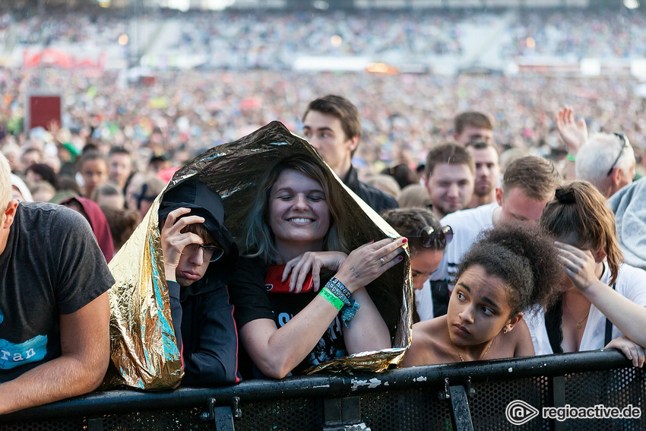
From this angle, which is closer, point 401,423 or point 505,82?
point 401,423

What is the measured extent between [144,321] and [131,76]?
29359 millimetres

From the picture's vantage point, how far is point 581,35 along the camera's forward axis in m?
40.8

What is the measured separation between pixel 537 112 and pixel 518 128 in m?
3.96

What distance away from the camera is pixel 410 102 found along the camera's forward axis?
31.2m

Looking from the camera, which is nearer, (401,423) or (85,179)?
(401,423)

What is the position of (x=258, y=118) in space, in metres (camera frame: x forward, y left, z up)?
(25.33, 2.36, 3.54)

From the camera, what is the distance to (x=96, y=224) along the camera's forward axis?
3.32 m

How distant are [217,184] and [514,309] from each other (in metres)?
1.02

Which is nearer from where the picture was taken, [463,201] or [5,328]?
[5,328]

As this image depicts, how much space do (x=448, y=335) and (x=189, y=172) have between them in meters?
0.94

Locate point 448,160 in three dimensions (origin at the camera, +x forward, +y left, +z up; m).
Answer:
(4.17, -0.76, 0.33)

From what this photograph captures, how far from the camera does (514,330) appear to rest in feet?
7.44

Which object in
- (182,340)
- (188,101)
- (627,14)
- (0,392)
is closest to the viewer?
(0,392)

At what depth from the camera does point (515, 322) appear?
7.02 feet

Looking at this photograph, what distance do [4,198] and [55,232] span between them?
146 mm

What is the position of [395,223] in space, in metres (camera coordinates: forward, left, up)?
(2.85, -0.30, -0.03)

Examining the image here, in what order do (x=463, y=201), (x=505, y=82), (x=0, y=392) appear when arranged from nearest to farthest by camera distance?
(x=0, y=392), (x=463, y=201), (x=505, y=82)

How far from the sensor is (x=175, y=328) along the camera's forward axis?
1771 mm

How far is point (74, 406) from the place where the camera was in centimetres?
157

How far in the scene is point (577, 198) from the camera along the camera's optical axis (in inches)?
90.0

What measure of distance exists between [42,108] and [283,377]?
38.5 feet

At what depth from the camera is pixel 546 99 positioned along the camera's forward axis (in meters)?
31.4
